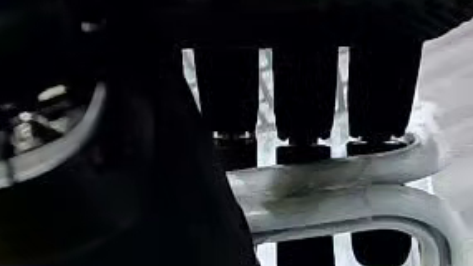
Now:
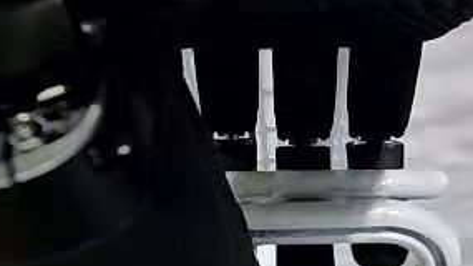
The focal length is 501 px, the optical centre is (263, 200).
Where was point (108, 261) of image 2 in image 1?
on the gripper
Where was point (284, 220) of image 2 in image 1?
moved
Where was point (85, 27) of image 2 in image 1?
on the gripper
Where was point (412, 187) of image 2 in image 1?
moved
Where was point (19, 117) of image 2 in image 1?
on the gripper
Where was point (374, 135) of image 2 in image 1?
on the gripper
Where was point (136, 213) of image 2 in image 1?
on the gripper
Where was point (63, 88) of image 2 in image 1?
on the gripper
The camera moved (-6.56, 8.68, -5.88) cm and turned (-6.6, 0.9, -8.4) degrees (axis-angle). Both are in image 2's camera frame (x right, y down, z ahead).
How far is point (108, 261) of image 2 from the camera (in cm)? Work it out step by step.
Same point in image 1: it moves with the camera, so can't triangulate
Depth ≈ 6.4 cm
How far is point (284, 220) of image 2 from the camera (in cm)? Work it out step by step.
Same point in image 1: it moved, so can't triangulate
Depth ≈ 9.9 cm
